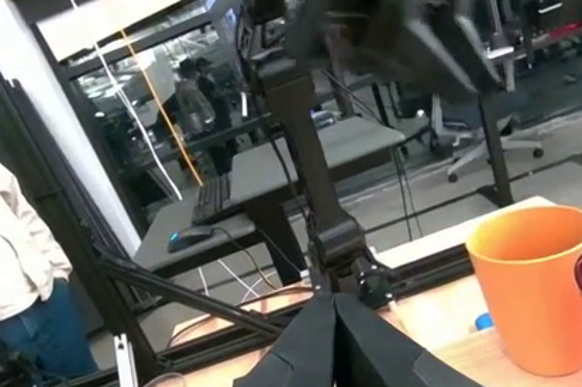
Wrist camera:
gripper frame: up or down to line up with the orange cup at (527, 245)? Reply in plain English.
In gripper coordinates, the vertical direction toward the orange cup at (527, 245) is down.
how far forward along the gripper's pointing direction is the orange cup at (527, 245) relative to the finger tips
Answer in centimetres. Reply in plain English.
Along where the gripper points, the separation between its tips and the orange cup at (527, 245) is 21.4 cm.
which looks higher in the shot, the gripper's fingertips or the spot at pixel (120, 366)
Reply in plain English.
The gripper's fingertips are higher in the shot.
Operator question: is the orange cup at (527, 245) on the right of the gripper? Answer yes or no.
Yes.
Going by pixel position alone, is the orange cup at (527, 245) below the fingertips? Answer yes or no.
No.
